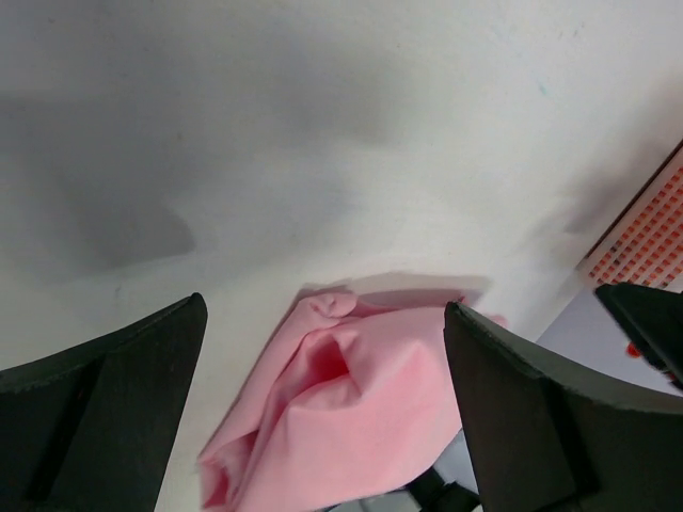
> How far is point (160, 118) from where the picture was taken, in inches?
Around 4.9 inches
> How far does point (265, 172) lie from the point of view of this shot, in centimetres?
Around 16.1 centimetres
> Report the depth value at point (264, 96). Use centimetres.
Around 14.0 centimetres
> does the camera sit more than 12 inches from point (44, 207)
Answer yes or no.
No
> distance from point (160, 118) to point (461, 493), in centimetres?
Around 71.0 centimetres
